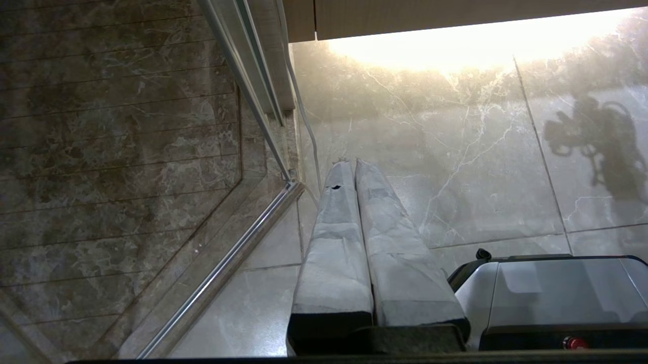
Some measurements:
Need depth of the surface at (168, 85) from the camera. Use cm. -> 77.2 centimetres
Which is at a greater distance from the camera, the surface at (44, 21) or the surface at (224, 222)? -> the surface at (44, 21)
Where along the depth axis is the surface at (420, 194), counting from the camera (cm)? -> 70.6 centimetres
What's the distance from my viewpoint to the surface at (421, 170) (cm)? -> 72.0 centimetres
